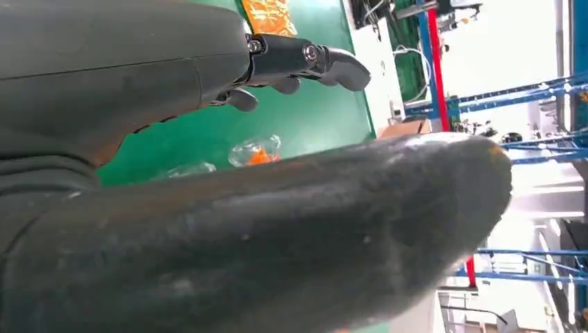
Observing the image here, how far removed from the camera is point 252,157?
1.170 ft

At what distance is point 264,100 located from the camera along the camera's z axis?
432 mm
